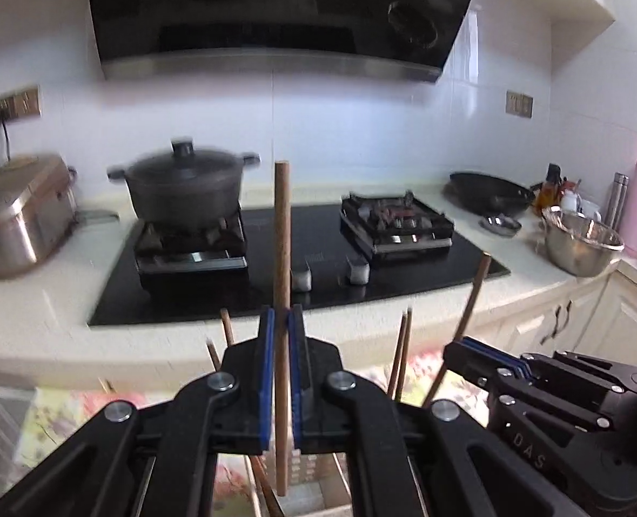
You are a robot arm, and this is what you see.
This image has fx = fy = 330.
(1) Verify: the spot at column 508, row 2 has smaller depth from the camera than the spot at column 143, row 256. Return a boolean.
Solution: False
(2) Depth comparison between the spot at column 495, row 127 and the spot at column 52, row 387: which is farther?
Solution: I'd go with the spot at column 495, row 127.
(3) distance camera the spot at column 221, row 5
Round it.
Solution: Maybe 52 centimeters.
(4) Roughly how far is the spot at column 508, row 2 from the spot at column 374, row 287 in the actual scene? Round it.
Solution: It comes to 123 centimeters.
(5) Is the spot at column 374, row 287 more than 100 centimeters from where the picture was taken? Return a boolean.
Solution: False
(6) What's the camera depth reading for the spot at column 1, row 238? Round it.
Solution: It's 42 centimeters away.
